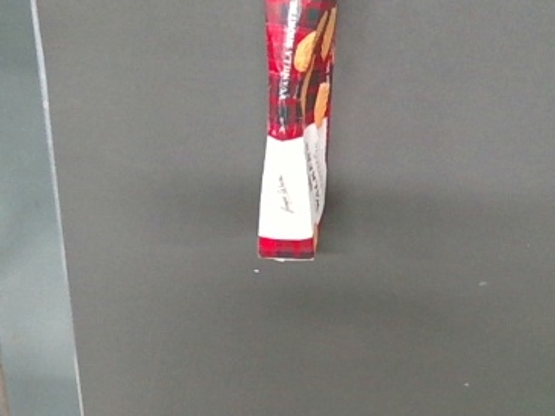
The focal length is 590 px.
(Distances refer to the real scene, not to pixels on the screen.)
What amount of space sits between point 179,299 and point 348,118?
0.236 meters

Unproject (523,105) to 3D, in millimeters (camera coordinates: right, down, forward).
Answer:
(205, -85, 481)

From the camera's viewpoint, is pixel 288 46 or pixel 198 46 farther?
pixel 198 46

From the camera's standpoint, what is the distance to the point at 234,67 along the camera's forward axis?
50.2cm

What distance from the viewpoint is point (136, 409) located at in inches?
24.53

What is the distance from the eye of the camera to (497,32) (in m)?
0.467

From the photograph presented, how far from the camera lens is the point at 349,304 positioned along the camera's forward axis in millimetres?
557

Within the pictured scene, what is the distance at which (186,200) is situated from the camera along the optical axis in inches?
21.38

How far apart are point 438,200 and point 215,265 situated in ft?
0.700

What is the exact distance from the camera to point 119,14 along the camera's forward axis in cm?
50.0

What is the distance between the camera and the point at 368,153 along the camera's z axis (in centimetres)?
51.0

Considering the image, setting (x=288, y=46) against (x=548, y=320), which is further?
(x=548, y=320)

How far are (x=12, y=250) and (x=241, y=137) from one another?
3.781ft

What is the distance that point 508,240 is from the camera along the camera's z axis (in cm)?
51.8

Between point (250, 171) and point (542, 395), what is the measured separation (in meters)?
0.369

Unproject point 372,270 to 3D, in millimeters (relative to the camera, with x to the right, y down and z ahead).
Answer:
(89, 58, 543)

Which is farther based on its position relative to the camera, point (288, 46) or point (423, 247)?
point (423, 247)

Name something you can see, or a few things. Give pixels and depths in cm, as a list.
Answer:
- red cookie box (299,101): 40.0 cm
